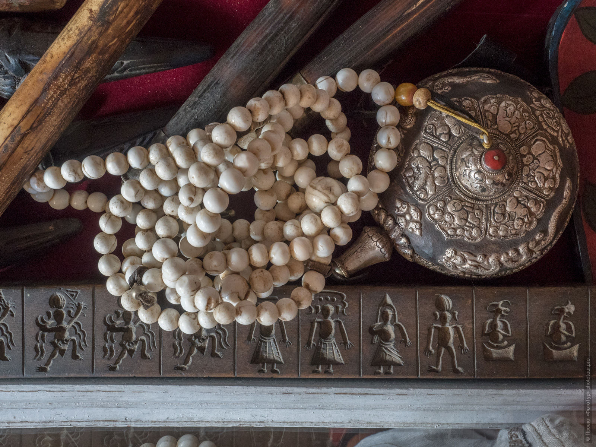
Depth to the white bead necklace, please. approx. 22.4 centimetres
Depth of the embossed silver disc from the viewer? approx. 23.1 centimetres
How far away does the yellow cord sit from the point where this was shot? approx. 23.1 centimetres
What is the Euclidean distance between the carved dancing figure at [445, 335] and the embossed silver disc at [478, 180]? approx. 7.9 centimetres
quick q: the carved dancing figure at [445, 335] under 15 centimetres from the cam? no
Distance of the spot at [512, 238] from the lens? approx. 24.1 centimetres
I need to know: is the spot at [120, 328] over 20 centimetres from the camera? yes
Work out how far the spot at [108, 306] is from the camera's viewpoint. approx. 26.1 centimetres
